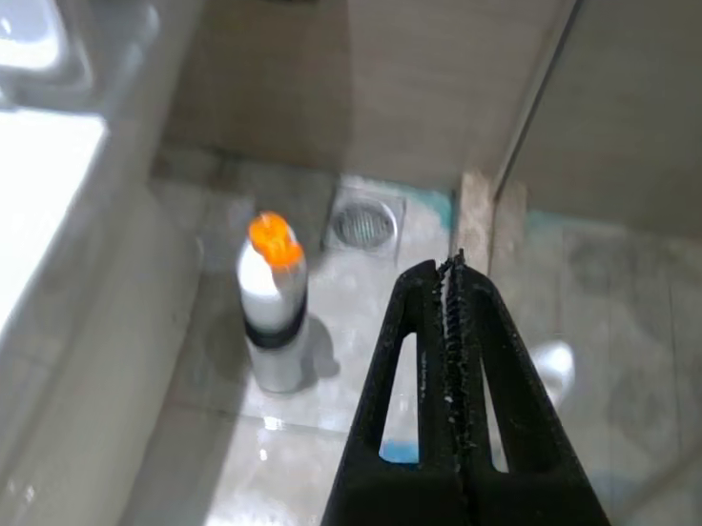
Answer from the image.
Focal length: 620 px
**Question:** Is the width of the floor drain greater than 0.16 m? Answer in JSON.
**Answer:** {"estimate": false}

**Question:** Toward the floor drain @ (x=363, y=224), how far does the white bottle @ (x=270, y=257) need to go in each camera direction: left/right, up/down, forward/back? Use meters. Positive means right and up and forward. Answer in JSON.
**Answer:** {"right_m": 0.064, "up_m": 0.073, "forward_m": 0.339}

